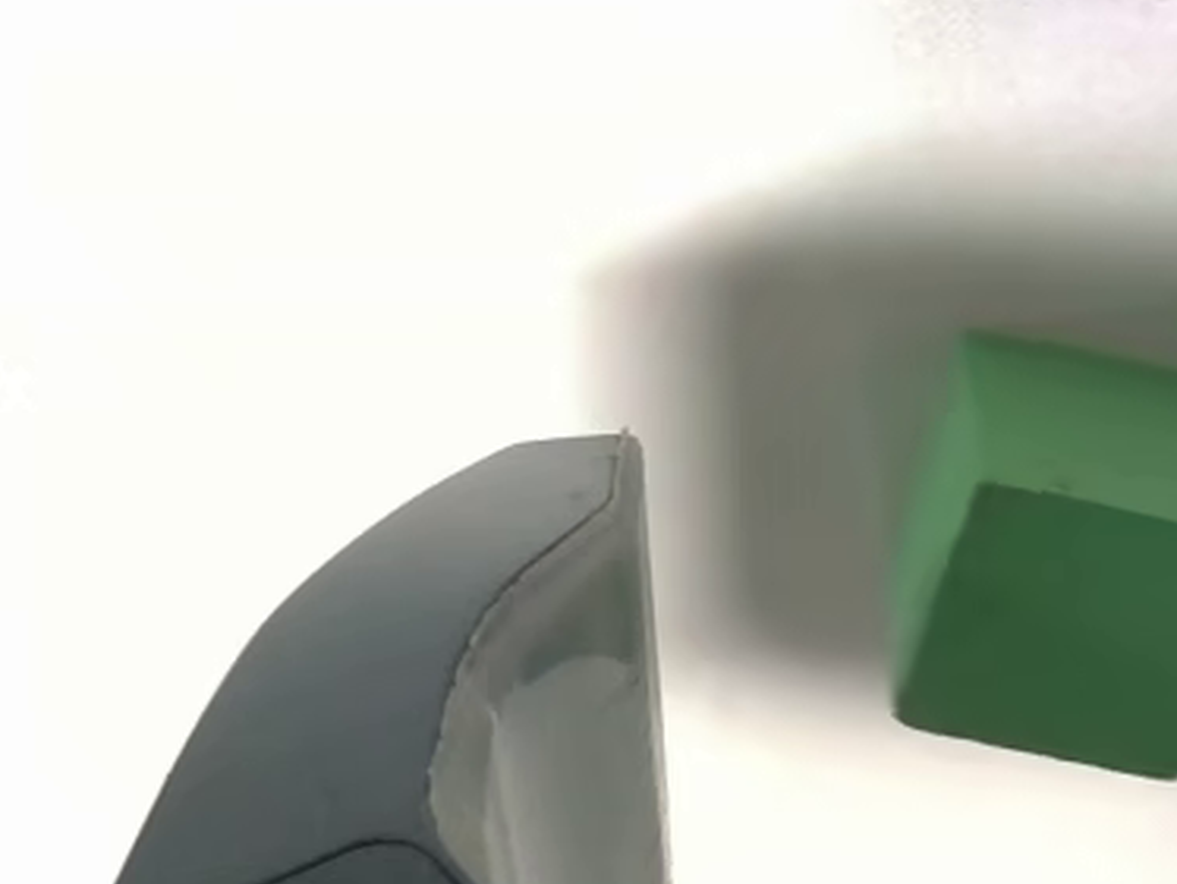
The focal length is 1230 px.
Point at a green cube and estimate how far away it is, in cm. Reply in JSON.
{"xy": [1103, 545], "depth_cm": 14.3}
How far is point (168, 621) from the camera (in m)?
0.232
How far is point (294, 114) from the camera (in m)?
0.169
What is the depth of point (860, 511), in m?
0.192
